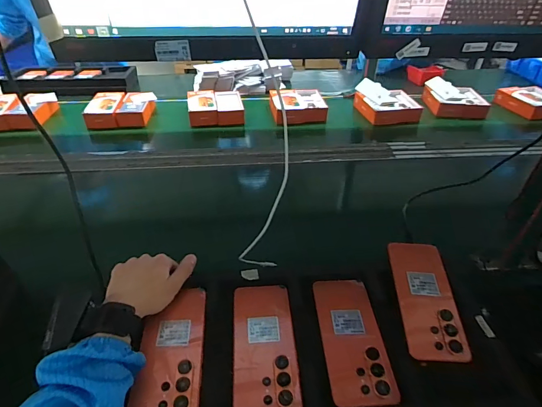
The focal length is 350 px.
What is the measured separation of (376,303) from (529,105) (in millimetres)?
1111

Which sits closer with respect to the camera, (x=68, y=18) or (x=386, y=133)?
(x=68, y=18)

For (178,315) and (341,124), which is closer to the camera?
(178,315)

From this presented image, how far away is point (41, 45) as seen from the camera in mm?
1547

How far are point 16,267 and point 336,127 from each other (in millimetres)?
1953

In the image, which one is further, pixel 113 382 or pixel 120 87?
pixel 120 87

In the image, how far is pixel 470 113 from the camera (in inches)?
47.61

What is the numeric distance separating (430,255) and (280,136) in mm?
947

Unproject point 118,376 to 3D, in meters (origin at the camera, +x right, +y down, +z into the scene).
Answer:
(-0.157, 0.178, 0.358)

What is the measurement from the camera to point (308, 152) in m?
1.15

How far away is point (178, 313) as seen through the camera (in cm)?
46.4

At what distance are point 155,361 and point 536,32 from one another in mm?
632

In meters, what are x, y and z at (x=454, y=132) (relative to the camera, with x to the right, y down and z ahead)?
(0.666, -0.258, 1.257)

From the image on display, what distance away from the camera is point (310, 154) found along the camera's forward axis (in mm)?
1140

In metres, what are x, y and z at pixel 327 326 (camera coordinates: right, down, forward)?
(0.074, 0.159, 0.449)

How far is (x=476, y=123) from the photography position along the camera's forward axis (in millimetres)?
1198

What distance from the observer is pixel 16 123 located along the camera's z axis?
1.19 m

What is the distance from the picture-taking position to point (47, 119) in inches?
49.79

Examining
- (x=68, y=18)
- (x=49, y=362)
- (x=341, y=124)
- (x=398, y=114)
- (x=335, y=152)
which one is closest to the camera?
(x=49, y=362)

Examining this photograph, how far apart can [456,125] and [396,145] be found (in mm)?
335

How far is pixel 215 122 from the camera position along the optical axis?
4.026ft

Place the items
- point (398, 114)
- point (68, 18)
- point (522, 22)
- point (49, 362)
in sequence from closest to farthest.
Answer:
point (49, 362), point (68, 18), point (522, 22), point (398, 114)

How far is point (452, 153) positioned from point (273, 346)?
2.841ft
